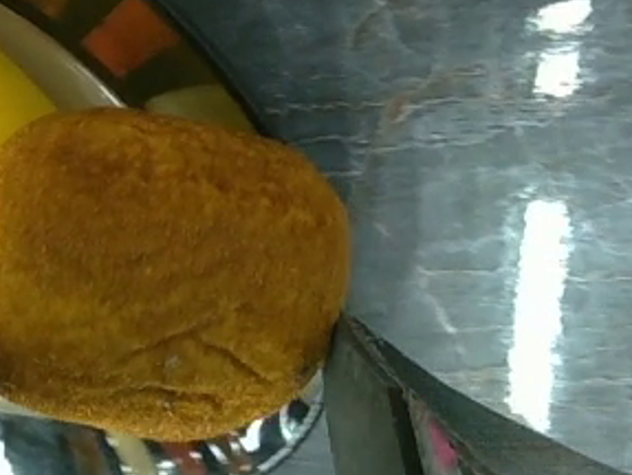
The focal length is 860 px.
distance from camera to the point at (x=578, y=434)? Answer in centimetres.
24 centimetres
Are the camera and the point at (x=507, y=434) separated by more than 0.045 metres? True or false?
True
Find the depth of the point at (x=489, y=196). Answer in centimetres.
19 centimetres
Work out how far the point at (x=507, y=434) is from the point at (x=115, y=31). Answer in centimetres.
10 centimetres
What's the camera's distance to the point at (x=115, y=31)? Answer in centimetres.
15 centimetres
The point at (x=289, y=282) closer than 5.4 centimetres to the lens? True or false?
False
